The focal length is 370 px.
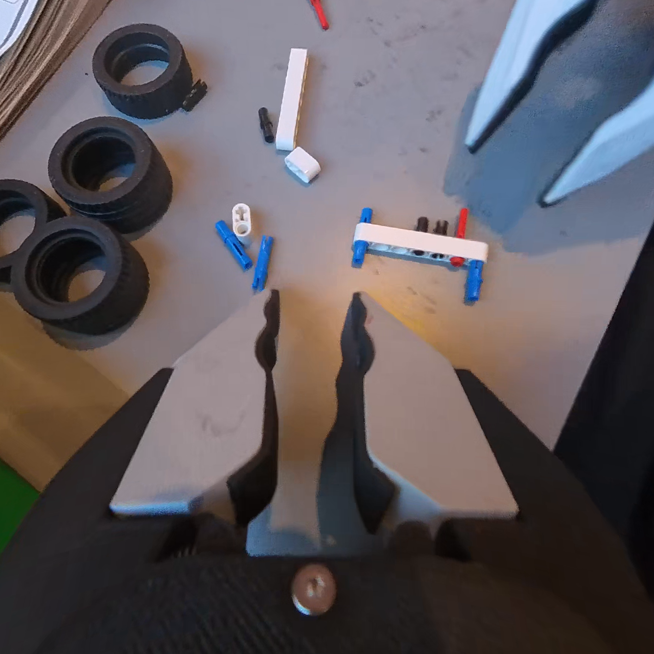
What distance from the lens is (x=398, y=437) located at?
7.6cm

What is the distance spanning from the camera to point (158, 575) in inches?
1.97

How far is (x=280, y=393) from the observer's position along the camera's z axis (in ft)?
0.481

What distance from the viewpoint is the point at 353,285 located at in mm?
158

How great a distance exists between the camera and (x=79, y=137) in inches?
5.94

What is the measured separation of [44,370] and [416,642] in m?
0.164

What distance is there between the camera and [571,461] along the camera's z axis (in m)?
0.242

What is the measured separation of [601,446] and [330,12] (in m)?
0.295

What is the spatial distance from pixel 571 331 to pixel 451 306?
4.8 cm

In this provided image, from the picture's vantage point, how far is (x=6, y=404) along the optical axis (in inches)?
5.70

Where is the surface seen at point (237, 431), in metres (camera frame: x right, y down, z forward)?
(-0.019, 0.022, 0.076)

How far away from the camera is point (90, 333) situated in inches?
5.75

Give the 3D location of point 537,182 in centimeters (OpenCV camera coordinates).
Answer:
(9.4, -6.4, 16.9)

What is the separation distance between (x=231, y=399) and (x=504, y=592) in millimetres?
60

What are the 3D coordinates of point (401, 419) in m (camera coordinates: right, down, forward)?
(0.016, 0.020, 0.080)

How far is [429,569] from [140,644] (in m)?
0.038

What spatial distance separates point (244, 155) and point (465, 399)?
0.486ft

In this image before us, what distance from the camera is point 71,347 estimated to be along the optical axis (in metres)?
0.151
